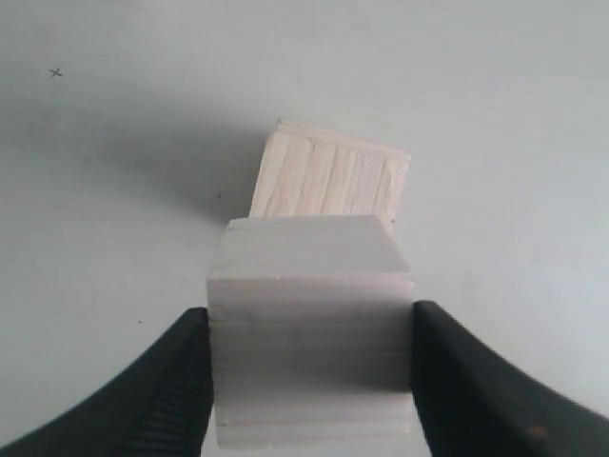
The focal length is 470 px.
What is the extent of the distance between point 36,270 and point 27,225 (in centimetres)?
3.4

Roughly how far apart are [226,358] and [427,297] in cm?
28.6

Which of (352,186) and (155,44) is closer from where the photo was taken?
(352,186)

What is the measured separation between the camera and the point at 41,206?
1.128 feet

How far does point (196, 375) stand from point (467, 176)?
0.295m

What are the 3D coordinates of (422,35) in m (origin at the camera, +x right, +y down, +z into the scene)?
(0.087, -0.128, 0.346)

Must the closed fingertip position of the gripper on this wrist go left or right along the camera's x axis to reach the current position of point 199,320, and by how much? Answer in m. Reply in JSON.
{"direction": "left", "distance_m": 0.025}

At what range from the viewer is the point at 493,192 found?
352 millimetres

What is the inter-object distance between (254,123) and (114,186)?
0.112m

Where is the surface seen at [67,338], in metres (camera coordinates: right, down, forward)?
(-0.173, 0.094, 0.347)

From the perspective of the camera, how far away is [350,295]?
0.353 ft

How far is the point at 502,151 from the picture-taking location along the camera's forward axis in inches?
13.81

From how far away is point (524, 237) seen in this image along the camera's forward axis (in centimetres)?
35.3

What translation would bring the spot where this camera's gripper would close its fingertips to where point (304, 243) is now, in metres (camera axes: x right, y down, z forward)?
(-0.001, -0.024, 0.013)

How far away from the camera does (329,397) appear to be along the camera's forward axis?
114 millimetres

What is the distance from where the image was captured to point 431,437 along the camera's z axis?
64 millimetres

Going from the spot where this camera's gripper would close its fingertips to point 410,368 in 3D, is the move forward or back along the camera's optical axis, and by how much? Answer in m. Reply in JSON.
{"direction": "back", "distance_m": 0.035}

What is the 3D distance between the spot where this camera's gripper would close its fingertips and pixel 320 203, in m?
0.097

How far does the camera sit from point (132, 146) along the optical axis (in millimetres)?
344

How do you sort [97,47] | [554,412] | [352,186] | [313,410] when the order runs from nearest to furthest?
[554,412] → [313,410] → [352,186] → [97,47]

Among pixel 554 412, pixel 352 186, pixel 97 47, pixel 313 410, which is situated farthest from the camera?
pixel 97 47

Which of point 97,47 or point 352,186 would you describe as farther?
point 97,47

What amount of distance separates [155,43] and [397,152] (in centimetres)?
19.7

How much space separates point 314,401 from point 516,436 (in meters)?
0.058

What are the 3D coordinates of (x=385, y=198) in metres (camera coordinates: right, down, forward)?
(0.037, -0.005, 0.212)

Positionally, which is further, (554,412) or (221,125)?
(221,125)

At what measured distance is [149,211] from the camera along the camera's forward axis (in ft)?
1.133
